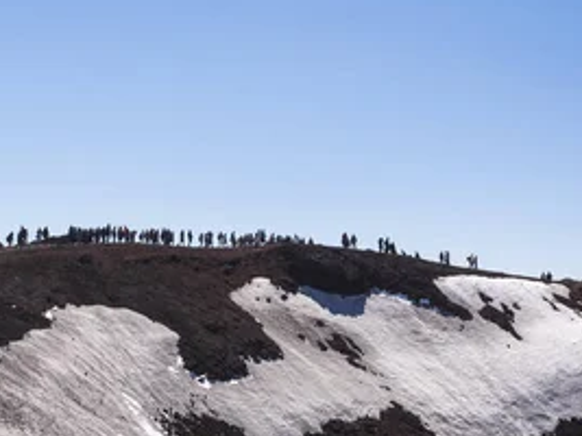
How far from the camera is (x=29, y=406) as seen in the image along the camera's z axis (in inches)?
1801

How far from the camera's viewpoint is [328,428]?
194ft

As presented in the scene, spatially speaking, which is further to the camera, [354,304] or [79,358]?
[354,304]

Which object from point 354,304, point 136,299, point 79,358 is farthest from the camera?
point 354,304

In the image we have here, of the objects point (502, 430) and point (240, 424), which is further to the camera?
point (502, 430)

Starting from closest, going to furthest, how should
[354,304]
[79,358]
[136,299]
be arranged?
[79,358], [136,299], [354,304]

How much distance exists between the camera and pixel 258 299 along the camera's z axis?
236 ft

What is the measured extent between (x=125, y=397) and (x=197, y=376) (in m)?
6.88

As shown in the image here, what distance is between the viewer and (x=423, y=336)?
76.5 m

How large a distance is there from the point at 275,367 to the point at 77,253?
48.7 ft

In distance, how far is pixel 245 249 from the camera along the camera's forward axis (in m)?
79.9

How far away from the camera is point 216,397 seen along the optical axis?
57757mm

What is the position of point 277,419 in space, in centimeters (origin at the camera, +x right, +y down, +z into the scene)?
(-69, 1056, 5792)

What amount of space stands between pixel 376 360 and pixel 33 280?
22.5 metres

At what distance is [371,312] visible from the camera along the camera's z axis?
77171mm

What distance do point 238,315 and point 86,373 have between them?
16.9m

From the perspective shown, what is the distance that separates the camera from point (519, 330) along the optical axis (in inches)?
3231

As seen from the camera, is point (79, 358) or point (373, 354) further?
point (373, 354)

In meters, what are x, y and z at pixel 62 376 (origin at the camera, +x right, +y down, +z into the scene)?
(-10.73, 7.43, 51.10)

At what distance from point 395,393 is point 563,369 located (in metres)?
14.5

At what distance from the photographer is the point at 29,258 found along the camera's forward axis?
6497 centimetres

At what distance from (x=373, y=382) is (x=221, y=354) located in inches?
413

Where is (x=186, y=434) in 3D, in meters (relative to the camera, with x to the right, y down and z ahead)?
(-5.01, 10.44, 52.73)
